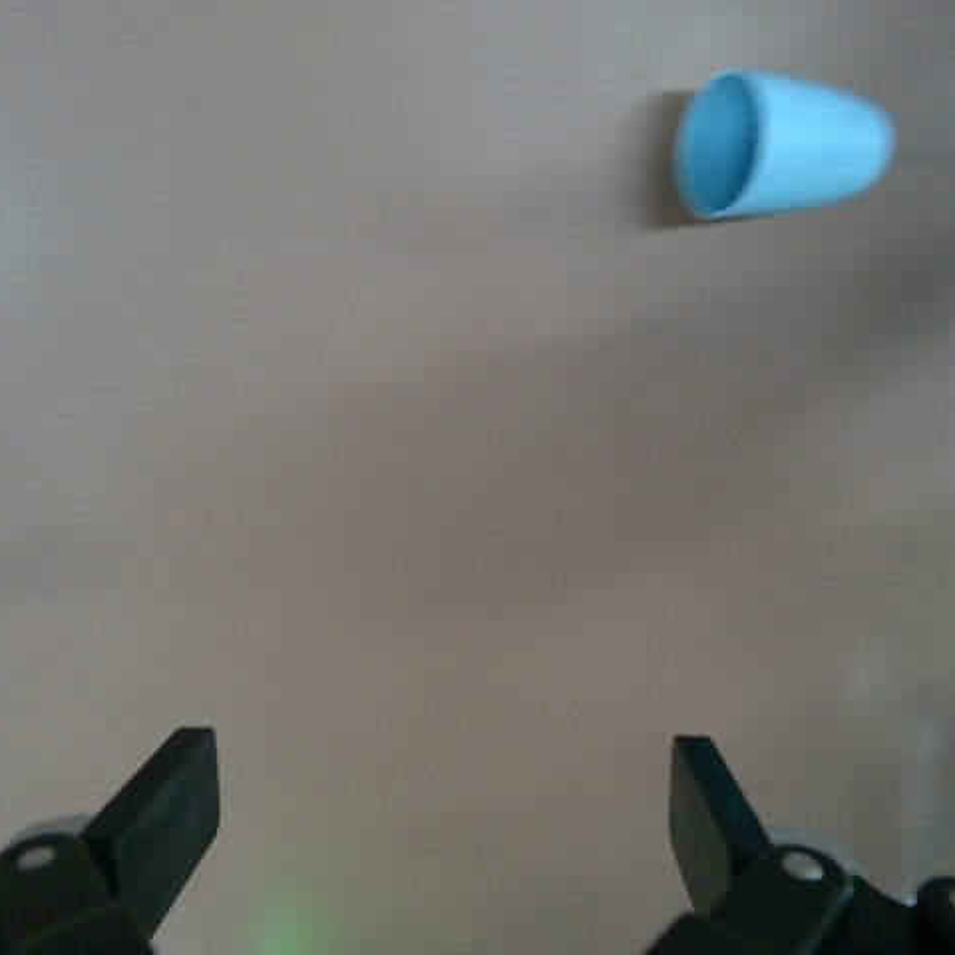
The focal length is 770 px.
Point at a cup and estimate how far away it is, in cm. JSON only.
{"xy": [768, 144], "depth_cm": 42.3}
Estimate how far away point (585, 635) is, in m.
0.59
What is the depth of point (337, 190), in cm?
42.8
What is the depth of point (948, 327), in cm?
58.9
